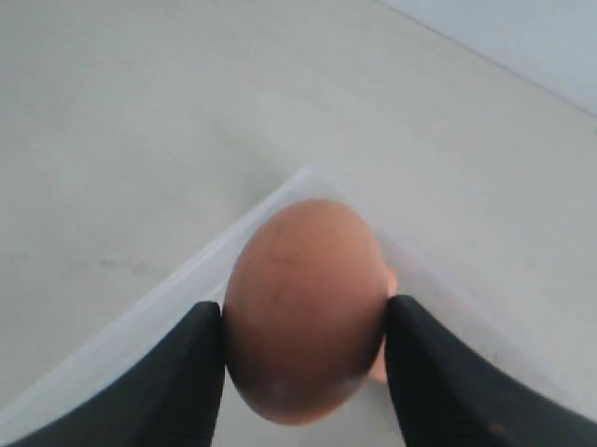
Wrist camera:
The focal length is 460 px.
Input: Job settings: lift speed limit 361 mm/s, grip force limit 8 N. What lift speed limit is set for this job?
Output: 361 mm/s
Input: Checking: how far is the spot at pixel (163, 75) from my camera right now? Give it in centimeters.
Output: 43.1
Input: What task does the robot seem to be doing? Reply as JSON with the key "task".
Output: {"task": "moving a brown egg-shaped object into or out of a white container"}
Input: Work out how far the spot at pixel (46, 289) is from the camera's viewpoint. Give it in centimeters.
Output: 35.3
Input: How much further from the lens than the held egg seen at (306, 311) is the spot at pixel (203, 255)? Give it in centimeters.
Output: 25.5
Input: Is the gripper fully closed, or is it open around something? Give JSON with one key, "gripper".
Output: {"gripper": "open around an object, not fully closed"}
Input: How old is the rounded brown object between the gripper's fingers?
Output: Can't tell from the photo.
